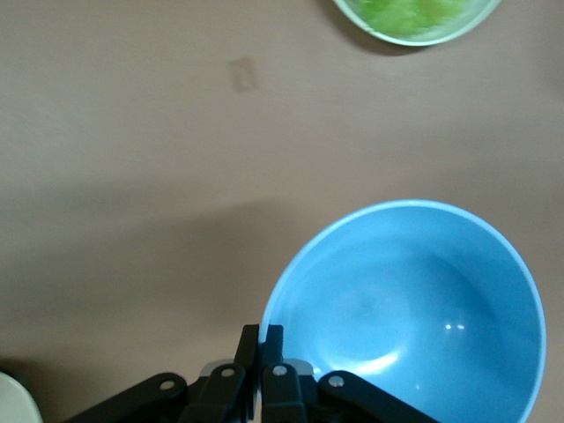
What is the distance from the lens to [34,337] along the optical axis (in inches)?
14.00

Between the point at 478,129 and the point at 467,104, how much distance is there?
3.0 cm

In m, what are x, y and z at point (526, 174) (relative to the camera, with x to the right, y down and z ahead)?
(0.280, -0.048, 0.392)

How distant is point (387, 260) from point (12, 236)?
1.154ft

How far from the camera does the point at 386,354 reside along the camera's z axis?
7.47 inches

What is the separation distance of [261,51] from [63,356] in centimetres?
37.9

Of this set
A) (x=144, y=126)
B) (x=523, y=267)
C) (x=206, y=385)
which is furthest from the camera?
(x=144, y=126)

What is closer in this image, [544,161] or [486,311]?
[486,311]

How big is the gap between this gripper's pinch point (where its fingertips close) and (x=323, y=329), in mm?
37

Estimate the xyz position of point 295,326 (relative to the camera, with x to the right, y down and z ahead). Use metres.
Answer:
(0.006, 0.057, 0.175)

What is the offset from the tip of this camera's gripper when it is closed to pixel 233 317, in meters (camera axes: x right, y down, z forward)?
(-0.048, 0.053, 0.218)

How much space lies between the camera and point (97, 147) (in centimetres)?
32.1

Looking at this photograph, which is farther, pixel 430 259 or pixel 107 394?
pixel 107 394

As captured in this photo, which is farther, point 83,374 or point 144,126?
point 83,374

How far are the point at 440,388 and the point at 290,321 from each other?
0.087m

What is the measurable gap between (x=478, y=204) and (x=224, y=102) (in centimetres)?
30.5

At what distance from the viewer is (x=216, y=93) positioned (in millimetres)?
326

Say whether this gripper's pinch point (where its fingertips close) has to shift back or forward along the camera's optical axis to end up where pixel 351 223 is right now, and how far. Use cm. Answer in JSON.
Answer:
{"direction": "back", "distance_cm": 1.9}

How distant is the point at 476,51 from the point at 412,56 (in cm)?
7.0

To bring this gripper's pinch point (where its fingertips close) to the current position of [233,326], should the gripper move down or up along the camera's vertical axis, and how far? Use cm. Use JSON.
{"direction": "down", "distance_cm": 6.3}

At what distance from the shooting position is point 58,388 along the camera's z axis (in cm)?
37.3

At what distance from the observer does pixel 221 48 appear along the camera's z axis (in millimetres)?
318

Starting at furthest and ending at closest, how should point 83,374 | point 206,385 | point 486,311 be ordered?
point 83,374, point 486,311, point 206,385

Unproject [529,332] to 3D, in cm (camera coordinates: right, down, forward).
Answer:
(11.0, 5.3, 15.3)

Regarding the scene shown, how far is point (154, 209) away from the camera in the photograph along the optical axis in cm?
34.1

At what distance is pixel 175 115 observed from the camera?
325mm

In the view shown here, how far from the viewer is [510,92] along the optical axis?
0.367 metres
